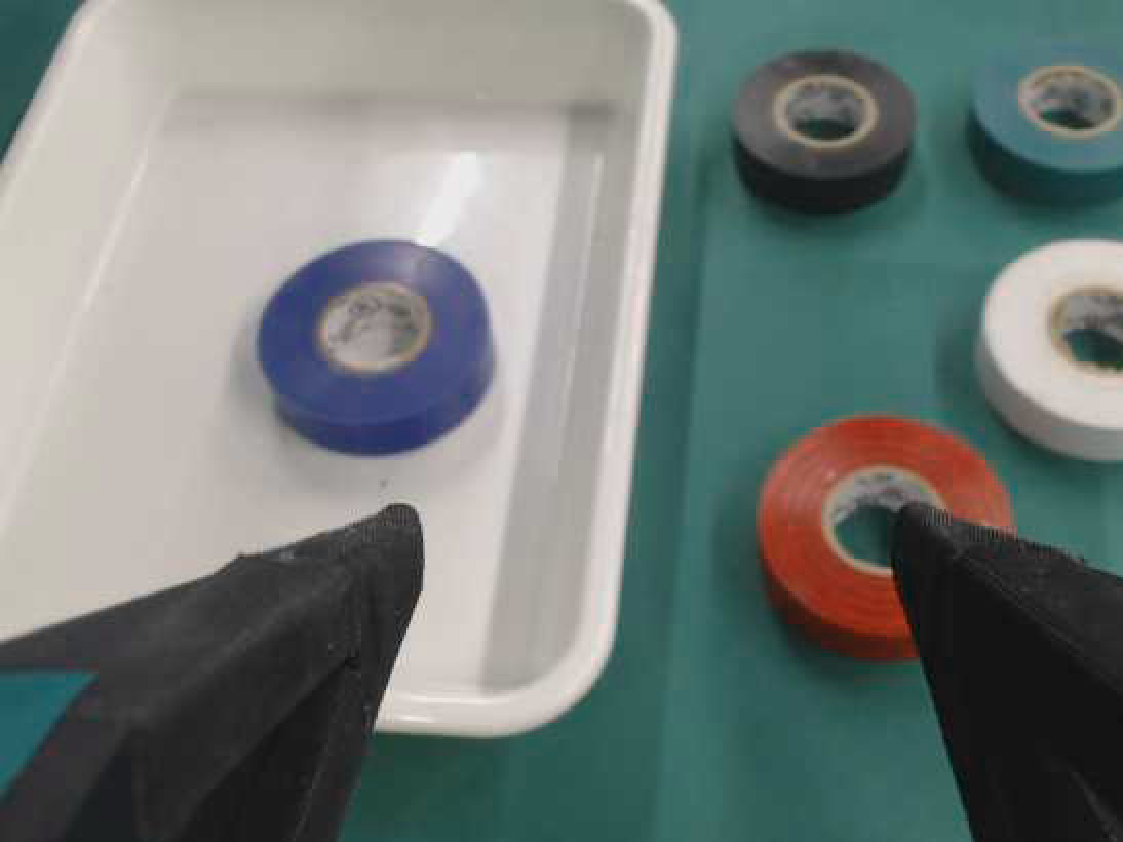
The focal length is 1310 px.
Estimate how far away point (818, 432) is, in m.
0.398
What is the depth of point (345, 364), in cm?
41.4
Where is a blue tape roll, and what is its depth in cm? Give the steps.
Position in the image: (376, 343)
Opposite edges: (273, 389), (484, 305)
Size in the image = sqrt((484 - 273)**2 + (389 - 305)**2) = 227 px
Real size ~ 7.2 cm
Depth = focal length * real size / size in the image = 1310 * 7.2 / 227 = 41.6 cm
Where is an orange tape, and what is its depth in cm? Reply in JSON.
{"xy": [855, 463], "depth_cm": 39.2}
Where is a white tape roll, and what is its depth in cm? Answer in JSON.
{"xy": [1101, 350], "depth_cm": 43.3}
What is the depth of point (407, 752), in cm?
36.8
